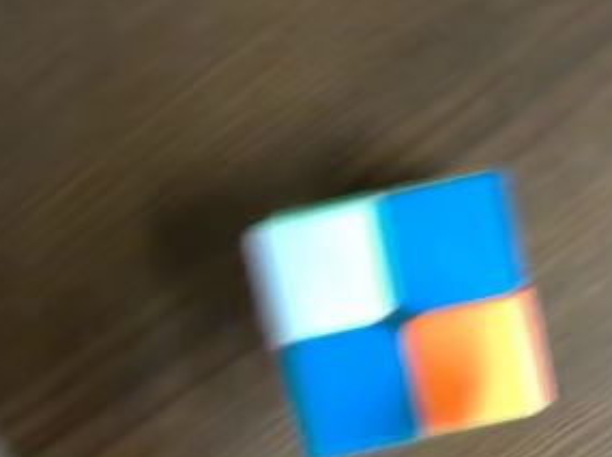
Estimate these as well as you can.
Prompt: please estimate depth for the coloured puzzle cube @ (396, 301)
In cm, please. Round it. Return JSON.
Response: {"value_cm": 14}

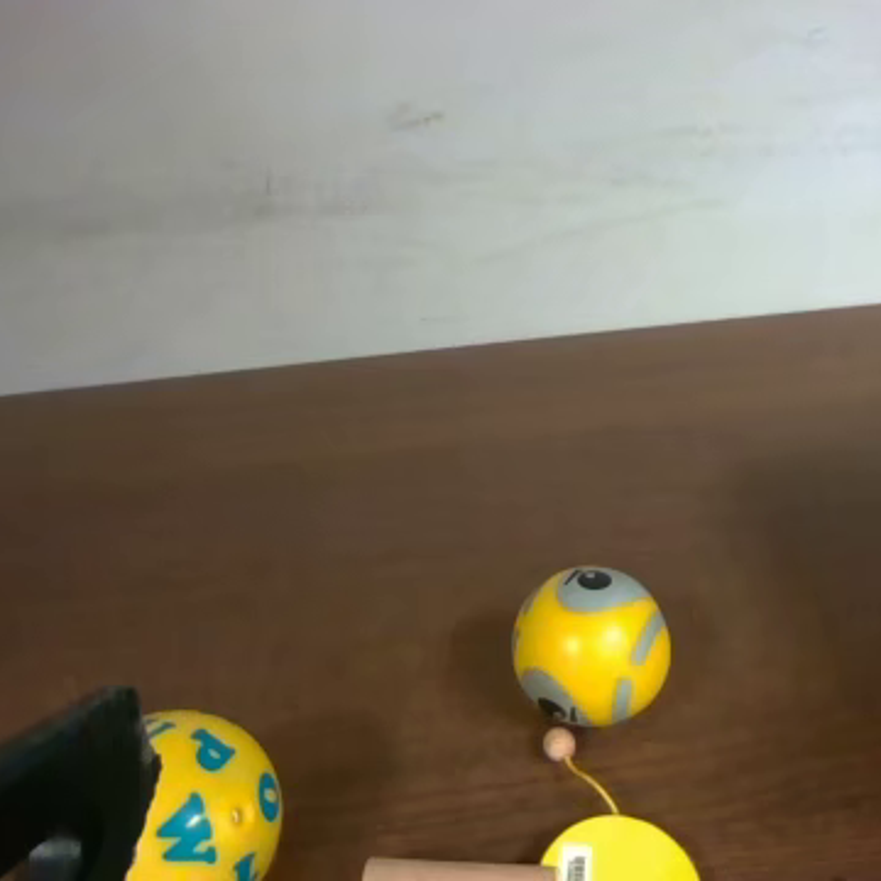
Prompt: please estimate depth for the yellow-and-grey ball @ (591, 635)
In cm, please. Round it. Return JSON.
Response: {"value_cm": 27}

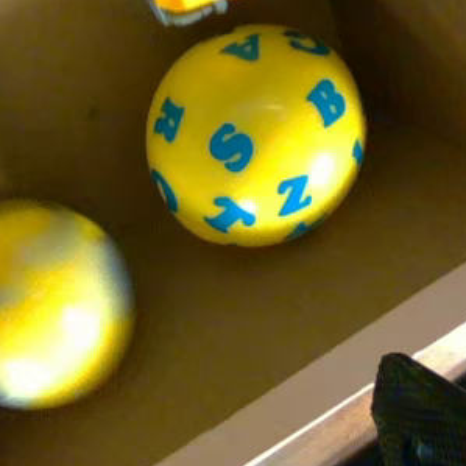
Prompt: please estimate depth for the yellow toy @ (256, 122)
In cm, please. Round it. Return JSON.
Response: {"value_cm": 13}

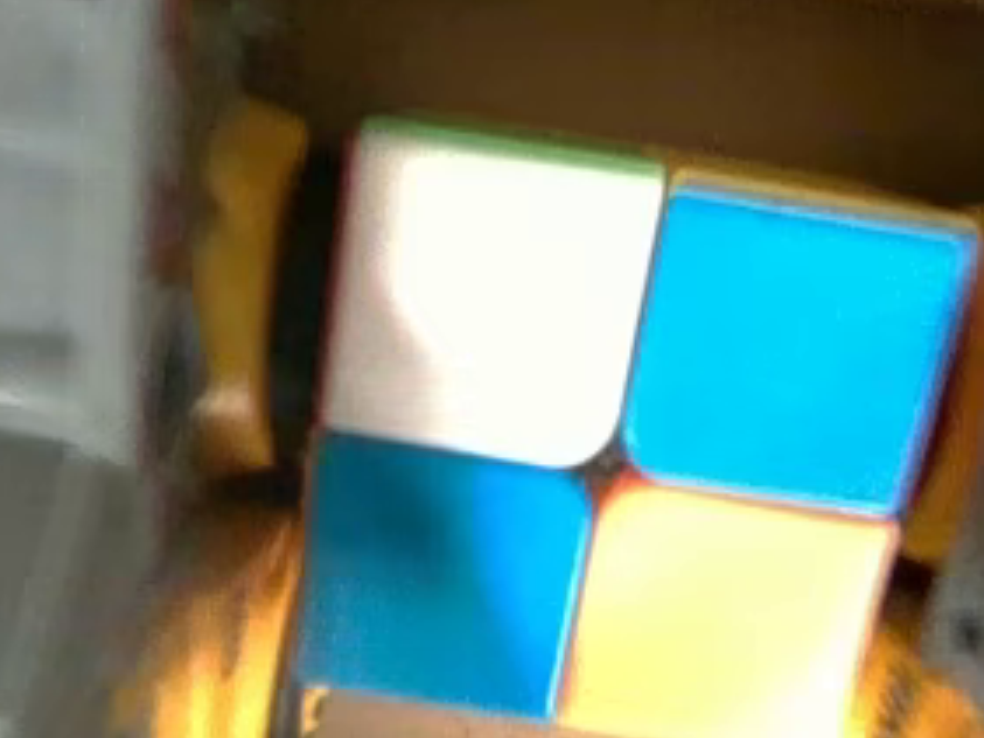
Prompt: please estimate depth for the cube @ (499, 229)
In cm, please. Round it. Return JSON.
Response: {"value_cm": 9}

